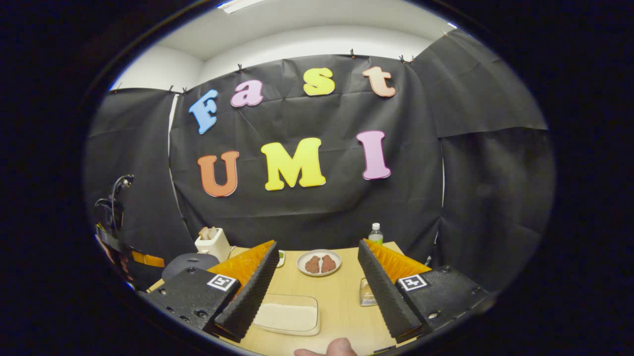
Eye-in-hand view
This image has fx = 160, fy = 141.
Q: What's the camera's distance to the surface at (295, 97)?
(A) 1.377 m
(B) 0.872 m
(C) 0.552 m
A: B
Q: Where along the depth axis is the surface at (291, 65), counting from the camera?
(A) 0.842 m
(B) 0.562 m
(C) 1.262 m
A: A
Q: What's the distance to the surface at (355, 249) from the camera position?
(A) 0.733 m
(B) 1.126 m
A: A
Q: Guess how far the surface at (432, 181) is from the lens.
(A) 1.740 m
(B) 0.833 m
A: B
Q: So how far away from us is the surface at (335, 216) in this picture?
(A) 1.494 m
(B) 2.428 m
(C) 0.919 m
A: C
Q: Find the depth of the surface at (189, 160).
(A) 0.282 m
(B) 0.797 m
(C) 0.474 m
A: B
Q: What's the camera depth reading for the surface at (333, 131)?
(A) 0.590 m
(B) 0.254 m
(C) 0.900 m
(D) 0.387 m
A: C
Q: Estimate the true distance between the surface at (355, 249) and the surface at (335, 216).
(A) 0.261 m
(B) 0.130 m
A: A
